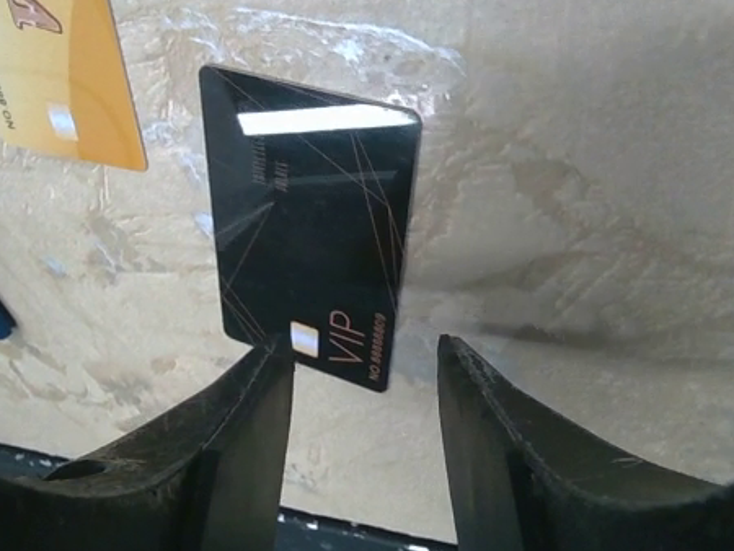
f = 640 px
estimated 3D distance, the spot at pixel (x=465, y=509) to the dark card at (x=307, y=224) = 7.8 centimetres
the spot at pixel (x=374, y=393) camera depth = 18.5 centimetres
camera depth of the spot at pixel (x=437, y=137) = 13.2 centimetres
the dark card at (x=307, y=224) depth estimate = 16.0 centimetres
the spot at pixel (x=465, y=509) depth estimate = 11.3 centimetres
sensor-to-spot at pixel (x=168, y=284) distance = 19.6 centimetres
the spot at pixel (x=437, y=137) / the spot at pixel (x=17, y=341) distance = 20.7 centimetres
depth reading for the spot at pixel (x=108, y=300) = 21.3 centimetres
